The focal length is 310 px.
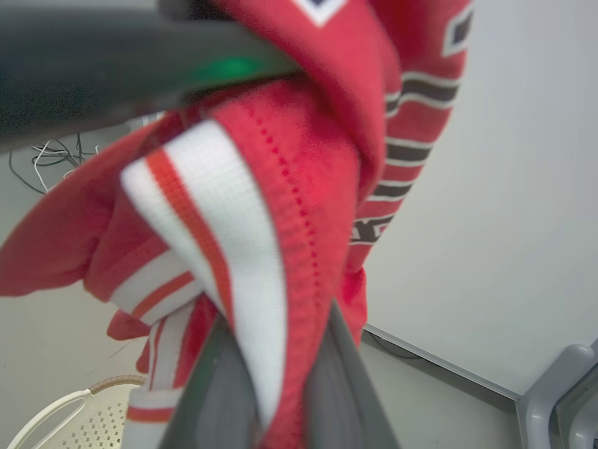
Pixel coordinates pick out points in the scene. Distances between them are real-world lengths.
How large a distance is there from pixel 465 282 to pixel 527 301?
97mm

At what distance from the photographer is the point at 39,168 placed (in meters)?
1.151

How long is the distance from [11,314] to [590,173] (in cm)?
108.0

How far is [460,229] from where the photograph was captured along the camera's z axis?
1.704 feet

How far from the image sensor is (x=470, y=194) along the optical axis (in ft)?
1.615

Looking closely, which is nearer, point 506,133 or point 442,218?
point 506,133

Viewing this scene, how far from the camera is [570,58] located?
1.242 feet

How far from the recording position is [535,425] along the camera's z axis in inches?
21.59

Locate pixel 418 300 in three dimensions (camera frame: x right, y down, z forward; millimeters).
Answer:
(233, 149, 606)

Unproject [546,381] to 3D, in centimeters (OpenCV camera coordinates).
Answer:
(45.0, 28.5, 55.4)

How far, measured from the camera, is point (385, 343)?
74.3cm

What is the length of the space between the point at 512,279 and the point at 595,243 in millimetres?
121

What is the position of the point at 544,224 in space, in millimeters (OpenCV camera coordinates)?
(369, 0, 464)

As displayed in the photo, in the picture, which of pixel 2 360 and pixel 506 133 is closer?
pixel 506 133

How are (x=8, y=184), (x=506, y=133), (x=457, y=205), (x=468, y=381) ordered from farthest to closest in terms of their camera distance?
(x=8, y=184), (x=468, y=381), (x=457, y=205), (x=506, y=133)

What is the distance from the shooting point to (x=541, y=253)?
48.1 cm

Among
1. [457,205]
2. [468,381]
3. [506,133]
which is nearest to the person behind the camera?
[506,133]

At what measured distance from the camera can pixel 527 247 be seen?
487 millimetres

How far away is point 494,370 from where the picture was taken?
595 millimetres

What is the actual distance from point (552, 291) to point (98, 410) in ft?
2.325

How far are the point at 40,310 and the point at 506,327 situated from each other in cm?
95.3

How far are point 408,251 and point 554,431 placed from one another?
1.404 ft

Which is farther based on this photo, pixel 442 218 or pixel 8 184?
pixel 8 184
